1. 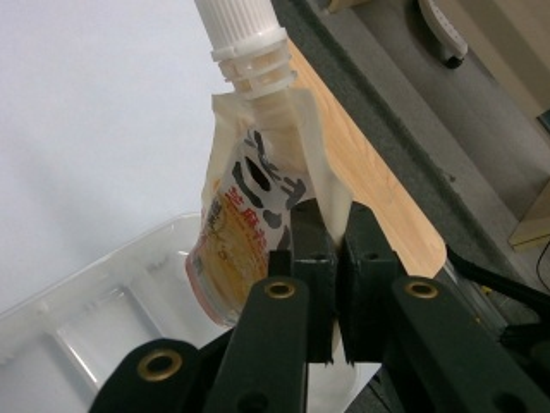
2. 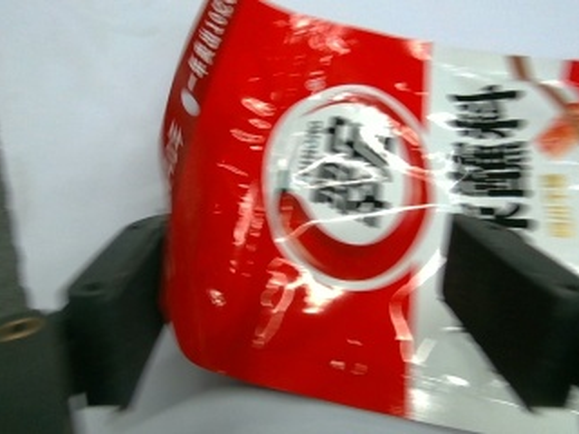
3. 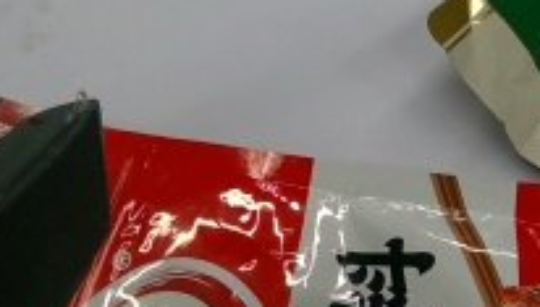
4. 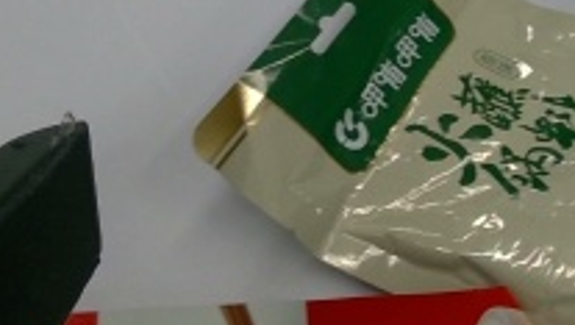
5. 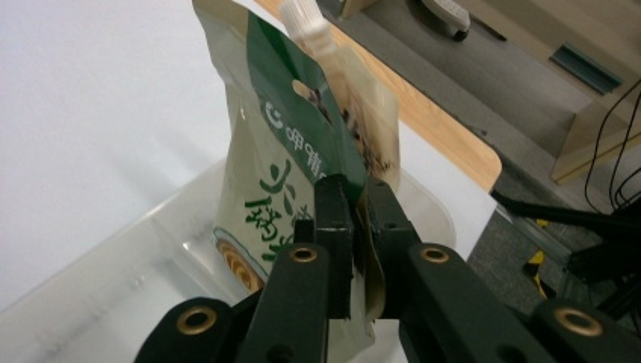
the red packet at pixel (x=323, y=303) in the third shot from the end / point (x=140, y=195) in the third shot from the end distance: 0.062 meters
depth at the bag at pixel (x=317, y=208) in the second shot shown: 0.142 meters
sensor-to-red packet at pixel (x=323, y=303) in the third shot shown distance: 0.154 meters
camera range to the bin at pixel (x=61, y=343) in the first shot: 0.236 meters
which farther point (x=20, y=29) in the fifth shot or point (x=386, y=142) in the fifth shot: Point (x=20, y=29) in the fifth shot
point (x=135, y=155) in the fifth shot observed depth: 0.258 meters
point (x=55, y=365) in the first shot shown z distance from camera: 0.231 meters
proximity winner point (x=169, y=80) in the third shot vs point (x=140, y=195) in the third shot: Point (x=140, y=195) in the third shot
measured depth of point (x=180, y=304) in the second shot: 0.088 meters
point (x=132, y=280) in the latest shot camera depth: 0.213 meters
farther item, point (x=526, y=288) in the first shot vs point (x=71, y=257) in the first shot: Point (x=526, y=288) in the first shot
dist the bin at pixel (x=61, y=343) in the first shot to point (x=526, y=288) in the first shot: 1.203 meters
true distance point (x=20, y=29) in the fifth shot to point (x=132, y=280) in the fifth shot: 0.256 meters
